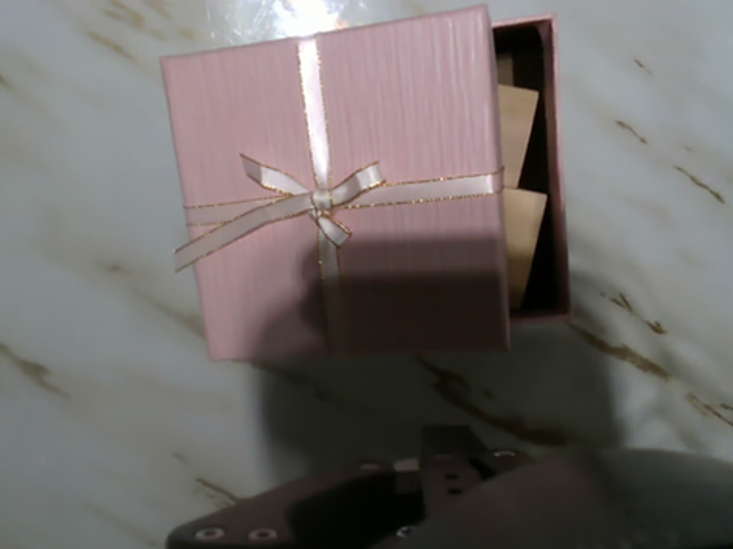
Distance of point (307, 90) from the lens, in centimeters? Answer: about 31.4 centimeters
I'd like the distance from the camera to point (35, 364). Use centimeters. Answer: about 41.5 centimeters
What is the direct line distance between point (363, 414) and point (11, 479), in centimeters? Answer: about 22.3 centimeters
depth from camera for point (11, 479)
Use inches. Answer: about 16.9 inches
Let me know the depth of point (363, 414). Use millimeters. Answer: about 436 millimeters
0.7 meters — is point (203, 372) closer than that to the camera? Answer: yes
